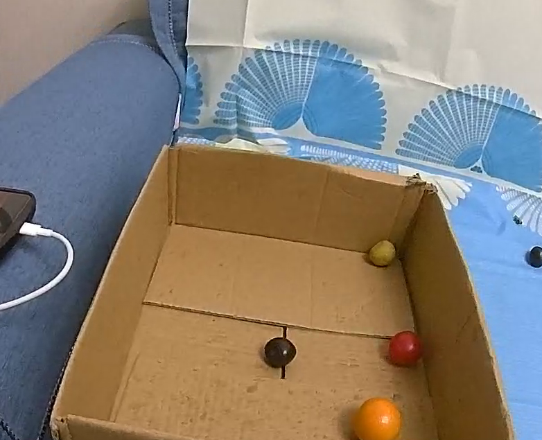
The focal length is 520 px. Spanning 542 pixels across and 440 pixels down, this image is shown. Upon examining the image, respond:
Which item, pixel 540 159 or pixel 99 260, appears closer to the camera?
pixel 99 260

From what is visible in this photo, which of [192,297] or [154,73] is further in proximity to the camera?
[154,73]

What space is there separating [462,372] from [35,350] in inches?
12.49

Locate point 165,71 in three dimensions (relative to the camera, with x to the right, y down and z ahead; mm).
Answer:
(-147, -219, 718)

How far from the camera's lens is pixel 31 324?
31.6cm

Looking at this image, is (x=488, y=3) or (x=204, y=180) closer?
(x=204, y=180)

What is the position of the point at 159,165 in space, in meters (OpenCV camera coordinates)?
(-0.106, -0.055, 0.489)

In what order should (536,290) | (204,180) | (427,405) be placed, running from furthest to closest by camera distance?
(536,290) > (204,180) > (427,405)

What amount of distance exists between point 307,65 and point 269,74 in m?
0.06

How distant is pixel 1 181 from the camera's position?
386 millimetres

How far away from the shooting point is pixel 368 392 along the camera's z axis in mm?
416

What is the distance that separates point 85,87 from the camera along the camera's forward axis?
0.58m

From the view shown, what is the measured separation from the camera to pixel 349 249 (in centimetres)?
57.5

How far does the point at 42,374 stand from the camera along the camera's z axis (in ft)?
1.04

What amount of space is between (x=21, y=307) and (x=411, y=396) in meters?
0.32

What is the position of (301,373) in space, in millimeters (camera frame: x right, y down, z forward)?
(27, 130, 427)

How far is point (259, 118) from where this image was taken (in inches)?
31.10

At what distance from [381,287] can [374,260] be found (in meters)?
0.04

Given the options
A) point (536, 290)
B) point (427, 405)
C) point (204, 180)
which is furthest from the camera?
point (536, 290)

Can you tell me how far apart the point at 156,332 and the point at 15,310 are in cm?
15.4

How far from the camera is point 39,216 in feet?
1.22

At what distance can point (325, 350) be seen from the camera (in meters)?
0.45

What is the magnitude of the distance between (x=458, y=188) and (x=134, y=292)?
20.63 inches
